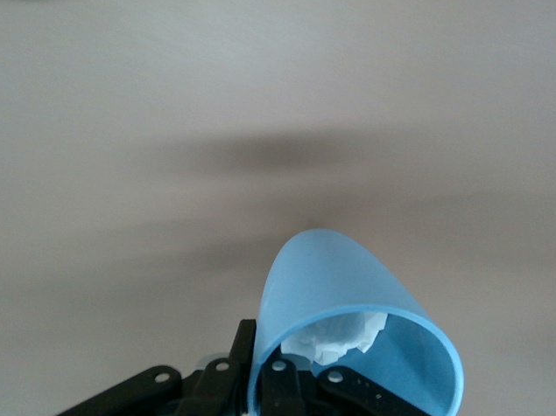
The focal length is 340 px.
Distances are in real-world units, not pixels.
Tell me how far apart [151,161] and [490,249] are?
320 mm

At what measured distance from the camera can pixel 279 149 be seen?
0.278 meters

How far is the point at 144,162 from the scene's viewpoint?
10.84 inches

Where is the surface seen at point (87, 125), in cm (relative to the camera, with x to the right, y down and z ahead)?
(-14.8, -6.4, 26.3)

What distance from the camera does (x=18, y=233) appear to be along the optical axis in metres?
0.288

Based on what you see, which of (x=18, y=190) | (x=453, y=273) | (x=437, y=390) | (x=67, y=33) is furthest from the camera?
(x=453, y=273)

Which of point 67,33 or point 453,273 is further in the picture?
point 453,273

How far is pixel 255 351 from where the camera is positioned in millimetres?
125

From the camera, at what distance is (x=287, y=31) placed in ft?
0.819

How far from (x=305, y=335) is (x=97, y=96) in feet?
0.749

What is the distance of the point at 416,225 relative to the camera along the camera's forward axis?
309mm

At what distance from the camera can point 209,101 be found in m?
0.263

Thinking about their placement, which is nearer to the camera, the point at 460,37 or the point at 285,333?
the point at 285,333

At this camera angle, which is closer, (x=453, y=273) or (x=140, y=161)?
(x=140, y=161)

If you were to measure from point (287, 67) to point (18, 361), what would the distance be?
37.6cm

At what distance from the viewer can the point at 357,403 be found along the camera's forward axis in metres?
0.095

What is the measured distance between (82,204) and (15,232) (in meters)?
0.065

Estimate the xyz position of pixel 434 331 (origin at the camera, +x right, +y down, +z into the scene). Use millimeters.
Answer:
(56, 44, 119)

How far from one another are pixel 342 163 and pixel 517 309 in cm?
25.2

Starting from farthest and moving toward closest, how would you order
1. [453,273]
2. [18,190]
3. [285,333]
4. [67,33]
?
[453,273] > [18,190] > [67,33] > [285,333]

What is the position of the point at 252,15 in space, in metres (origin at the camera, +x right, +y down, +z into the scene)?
(-0.018, -0.139, 0.245)

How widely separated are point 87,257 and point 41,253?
0.038 meters

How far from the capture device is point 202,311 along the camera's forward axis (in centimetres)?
32.6
